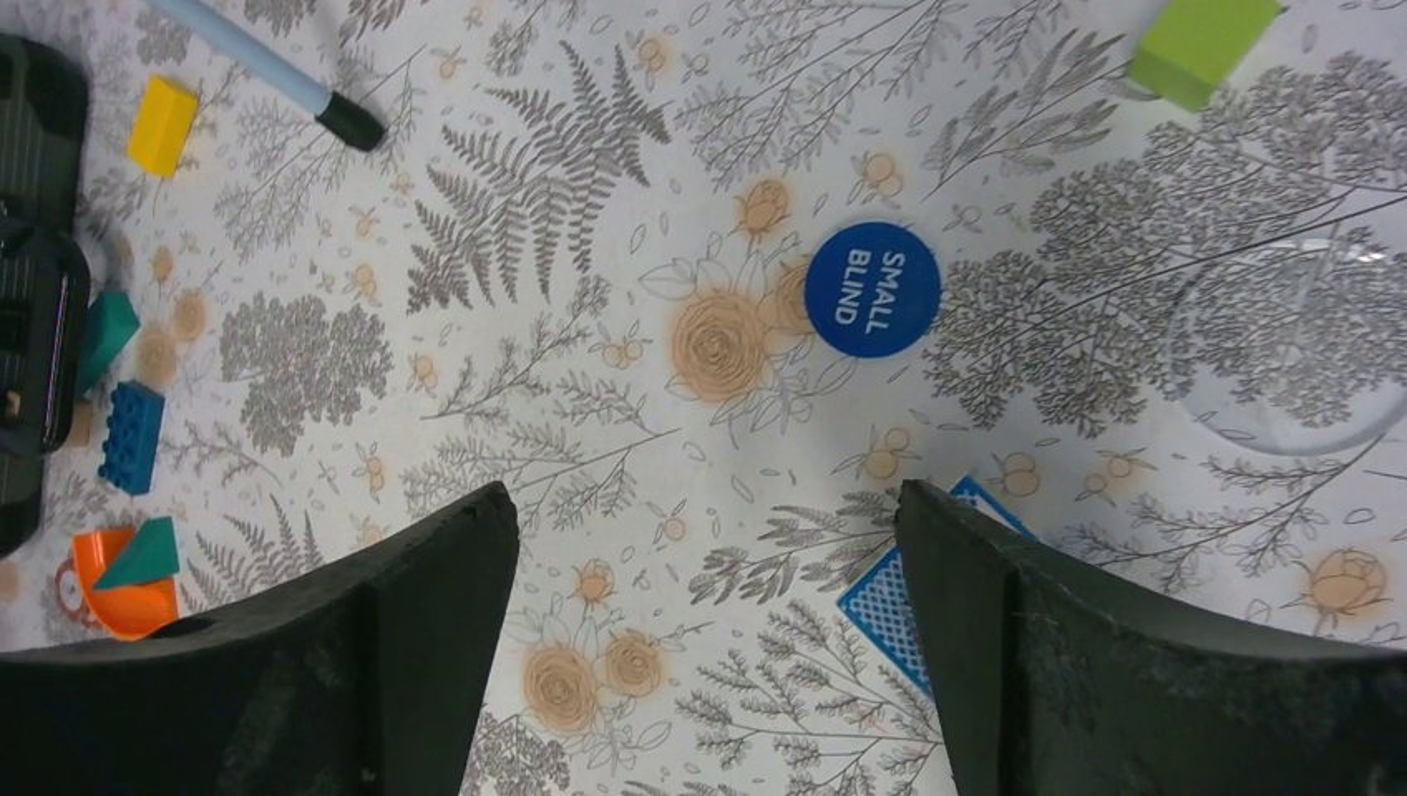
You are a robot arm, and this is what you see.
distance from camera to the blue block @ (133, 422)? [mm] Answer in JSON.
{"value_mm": 425}

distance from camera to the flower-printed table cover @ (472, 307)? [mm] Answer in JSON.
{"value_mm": 333}

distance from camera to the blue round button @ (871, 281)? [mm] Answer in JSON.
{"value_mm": 257}

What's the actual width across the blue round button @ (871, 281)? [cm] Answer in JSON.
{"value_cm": 4.8}

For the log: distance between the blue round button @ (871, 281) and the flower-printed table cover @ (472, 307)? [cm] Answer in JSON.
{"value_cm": 18.5}

